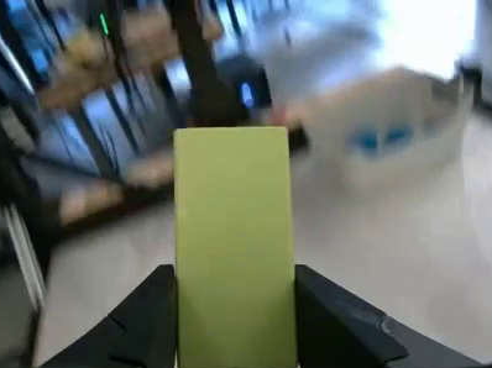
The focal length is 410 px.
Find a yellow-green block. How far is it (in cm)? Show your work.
Location: (235, 246)
Endpoints: (175, 250), (291, 247)
Apparent size = sqrt((291 - 175)^2 + (250 - 247)^2) = 116 px
True size ≈ 2.9 cm
Depth = focal length * true size / apparent size = 410 * 2.9 / 116 = 10.2 cm
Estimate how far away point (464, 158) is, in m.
0.509
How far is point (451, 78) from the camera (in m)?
0.546
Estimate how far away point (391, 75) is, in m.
0.603
